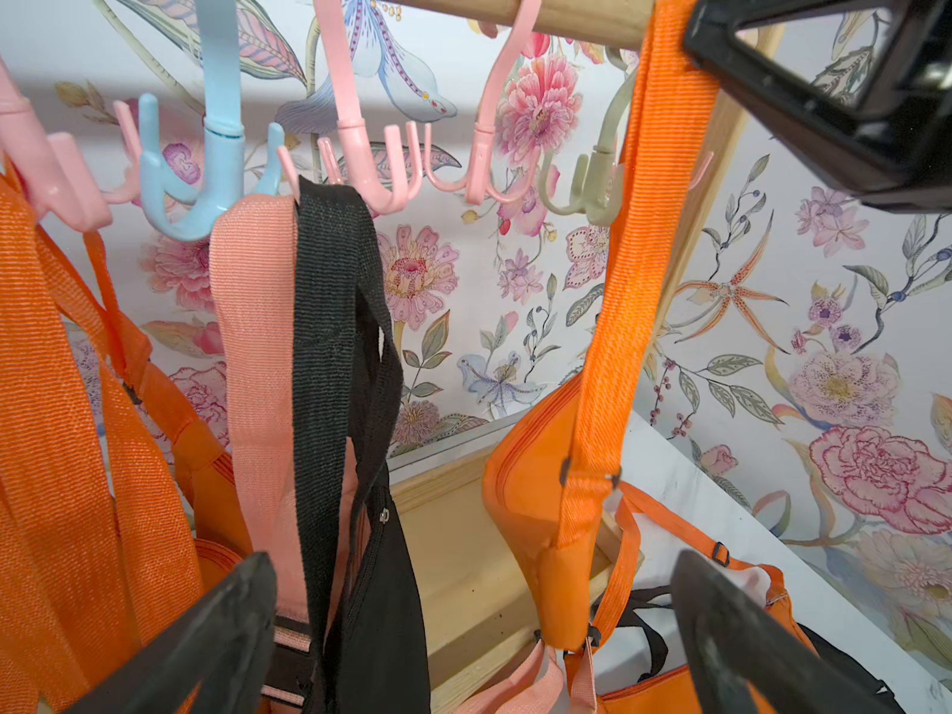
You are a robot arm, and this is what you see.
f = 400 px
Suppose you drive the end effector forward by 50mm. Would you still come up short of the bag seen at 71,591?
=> No.
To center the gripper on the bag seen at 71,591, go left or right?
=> Confirmed: left.
